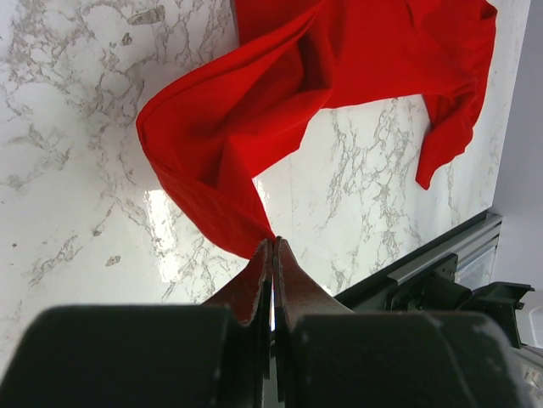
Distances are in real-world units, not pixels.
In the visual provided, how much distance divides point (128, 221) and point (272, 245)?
5.71 inches

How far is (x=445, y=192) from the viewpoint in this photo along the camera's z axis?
0.526 meters

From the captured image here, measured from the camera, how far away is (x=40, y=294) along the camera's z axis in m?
0.216

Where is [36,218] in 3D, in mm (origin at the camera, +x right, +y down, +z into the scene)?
(-149, 8, 205)

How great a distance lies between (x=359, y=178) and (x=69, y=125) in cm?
28.9

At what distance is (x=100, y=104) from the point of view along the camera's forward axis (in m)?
0.210

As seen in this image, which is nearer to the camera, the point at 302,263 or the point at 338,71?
the point at 338,71

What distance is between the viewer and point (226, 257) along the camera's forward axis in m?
0.300

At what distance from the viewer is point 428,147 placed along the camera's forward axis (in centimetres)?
44.7

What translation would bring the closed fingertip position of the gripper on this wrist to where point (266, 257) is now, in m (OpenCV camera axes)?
(-0.002, 0.000, -0.029)

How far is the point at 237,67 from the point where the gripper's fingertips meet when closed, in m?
0.138

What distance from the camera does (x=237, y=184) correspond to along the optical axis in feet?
0.718

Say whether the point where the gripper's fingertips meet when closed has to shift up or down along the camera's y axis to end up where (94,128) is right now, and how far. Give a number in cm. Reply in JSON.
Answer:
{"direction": "up", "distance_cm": 6.8}

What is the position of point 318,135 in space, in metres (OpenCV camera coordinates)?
(0.042, -0.069, 0.330)

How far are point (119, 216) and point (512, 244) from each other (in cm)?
78.8

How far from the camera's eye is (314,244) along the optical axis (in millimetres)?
367

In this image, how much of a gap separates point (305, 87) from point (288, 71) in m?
0.019

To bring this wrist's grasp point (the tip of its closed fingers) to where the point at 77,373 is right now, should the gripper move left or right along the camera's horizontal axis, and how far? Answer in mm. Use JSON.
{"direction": "left", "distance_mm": 16}

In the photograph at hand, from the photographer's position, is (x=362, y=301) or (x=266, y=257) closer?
(x=266, y=257)

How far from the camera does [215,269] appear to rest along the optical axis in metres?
0.296

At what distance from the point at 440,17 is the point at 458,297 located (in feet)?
1.248

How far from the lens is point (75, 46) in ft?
0.640

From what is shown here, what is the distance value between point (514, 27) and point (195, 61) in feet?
1.826

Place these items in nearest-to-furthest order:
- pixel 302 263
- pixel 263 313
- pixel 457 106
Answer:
pixel 263 313
pixel 302 263
pixel 457 106

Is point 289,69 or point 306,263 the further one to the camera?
point 306,263

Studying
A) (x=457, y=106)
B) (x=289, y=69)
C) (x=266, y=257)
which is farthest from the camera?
(x=457, y=106)

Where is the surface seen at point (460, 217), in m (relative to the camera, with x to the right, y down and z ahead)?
(0.326, 0.021, 0.584)
